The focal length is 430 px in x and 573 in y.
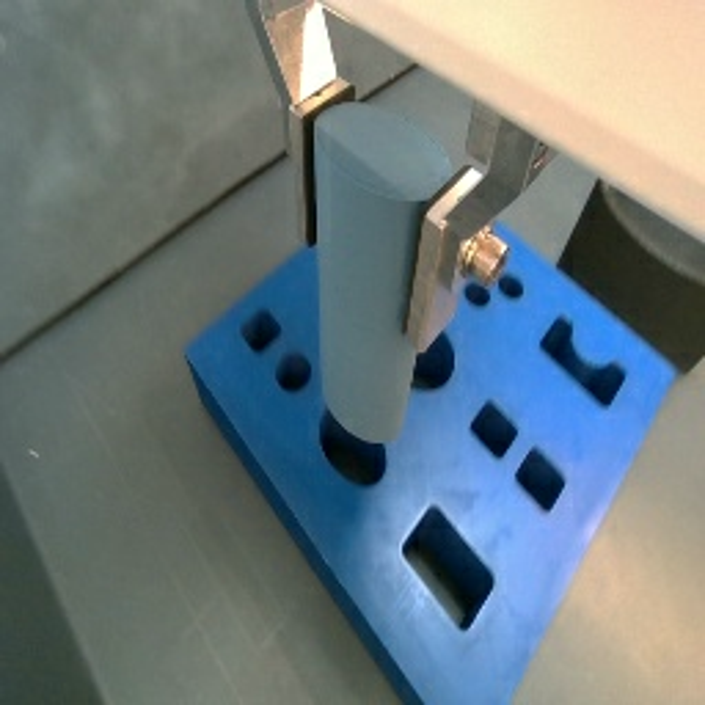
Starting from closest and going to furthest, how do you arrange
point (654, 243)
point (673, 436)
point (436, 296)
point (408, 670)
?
point (436, 296) → point (408, 670) → point (673, 436) → point (654, 243)

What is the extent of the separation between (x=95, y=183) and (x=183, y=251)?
76 millimetres

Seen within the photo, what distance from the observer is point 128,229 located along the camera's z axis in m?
0.36

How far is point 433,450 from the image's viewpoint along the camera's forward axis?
0.818 feet

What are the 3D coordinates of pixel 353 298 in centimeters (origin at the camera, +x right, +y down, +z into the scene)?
(0.3, -1.3, 13.5)

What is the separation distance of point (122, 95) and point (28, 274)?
0.423ft

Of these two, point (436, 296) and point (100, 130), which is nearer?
point (436, 296)

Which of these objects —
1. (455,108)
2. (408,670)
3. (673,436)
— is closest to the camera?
(408,670)

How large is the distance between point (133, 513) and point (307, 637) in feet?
0.41

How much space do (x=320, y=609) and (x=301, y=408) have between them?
90mm

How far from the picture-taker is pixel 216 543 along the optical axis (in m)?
0.27

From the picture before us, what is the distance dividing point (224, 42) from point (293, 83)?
0.32 meters

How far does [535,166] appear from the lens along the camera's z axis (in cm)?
9.6

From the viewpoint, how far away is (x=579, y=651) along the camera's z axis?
0.25 meters

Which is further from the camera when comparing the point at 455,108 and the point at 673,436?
the point at 455,108

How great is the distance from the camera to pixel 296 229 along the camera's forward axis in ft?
1.28

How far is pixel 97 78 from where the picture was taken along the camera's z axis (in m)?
0.34

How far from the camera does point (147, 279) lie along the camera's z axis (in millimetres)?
361

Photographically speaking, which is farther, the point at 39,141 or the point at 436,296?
the point at 39,141

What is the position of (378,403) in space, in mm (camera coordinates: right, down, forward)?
(13, 14, 165)

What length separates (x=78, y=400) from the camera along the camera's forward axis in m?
0.31

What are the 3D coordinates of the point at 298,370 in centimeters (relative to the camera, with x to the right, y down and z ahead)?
(-3.0, 0.7, 28.4)

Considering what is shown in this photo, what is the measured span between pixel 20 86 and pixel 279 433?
0.28 metres
